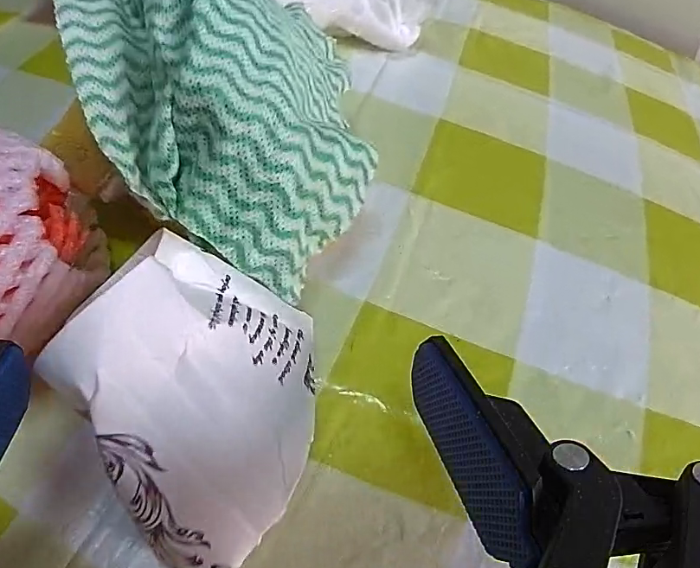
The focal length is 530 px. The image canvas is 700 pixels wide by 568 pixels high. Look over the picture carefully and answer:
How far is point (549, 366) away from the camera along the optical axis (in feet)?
0.579

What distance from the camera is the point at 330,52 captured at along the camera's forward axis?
0.569ft

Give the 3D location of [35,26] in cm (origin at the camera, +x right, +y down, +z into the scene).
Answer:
(-19.5, -16.3, 26.7)

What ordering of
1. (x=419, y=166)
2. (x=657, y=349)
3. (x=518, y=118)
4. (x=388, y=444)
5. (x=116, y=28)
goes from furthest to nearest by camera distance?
(x=518, y=118) → (x=419, y=166) → (x=657, y=349) → (x=388, y=444) → (x=116, y=28)

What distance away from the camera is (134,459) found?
0.335ft

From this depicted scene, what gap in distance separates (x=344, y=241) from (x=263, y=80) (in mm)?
78

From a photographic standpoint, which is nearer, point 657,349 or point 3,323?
point 3,323

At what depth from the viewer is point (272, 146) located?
5.18 inches

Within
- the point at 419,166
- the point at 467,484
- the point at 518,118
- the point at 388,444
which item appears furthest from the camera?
the point at 518,118

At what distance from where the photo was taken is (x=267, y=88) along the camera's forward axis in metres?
0.129

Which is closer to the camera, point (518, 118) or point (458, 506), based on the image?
point (458, 506)

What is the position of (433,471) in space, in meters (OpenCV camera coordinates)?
(0.027, 0.055, 0.151)

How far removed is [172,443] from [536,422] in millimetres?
115

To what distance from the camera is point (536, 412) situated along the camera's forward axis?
0.165 metres

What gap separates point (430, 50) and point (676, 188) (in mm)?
162

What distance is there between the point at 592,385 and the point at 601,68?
9.36 inches

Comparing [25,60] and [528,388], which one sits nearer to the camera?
[528,388]

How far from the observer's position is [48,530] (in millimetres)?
120

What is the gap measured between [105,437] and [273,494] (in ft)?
0.129

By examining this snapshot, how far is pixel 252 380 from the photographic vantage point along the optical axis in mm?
116

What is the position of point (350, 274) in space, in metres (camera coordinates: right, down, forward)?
(0.000, -0.003, 0.187)

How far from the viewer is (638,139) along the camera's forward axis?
26.8 centimetres

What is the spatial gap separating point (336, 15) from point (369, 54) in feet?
0.116
